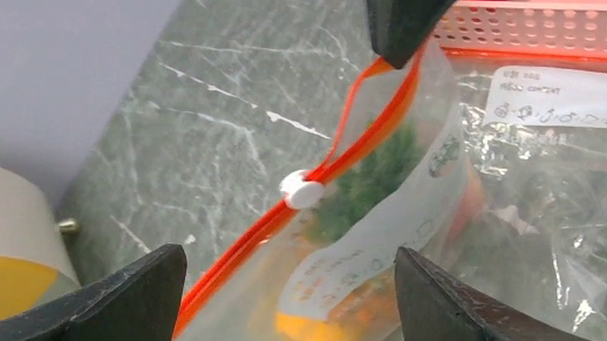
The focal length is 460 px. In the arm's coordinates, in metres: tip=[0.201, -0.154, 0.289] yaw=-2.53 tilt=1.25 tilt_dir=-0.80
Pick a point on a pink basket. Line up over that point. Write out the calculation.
Pink basket: at (606, 11)
Where the gripper would land: (460, 322)
Gap right in the image ≈ 0.137 m
Gap up in the image ≈ 0.206 m
Image right, in the arm's axes = (cos(yaw), sin(yaw)) = (cos(-2.53), sin(-2.53)) = (-0.819, -0.574)
Image up, in the arm's axes = (-sin(yaw), cos(yaw)) = (0.574, -0.819)
Move = gap right × image right + gap up × image up = 0.137 × (-0.819, -0.574) + 0.206 × (0.574, -0.819) = (0.006, -0.247) m
New position = tip + move = (0.201, -0.154) + (0.006, -0.247) = (0.207, -0.401) m
Distance to move = √(0.006² + (-0.247)²) = 0.247 m
Lined up already (within 0.02 m)? 0.247 ≥ 0.02, so no
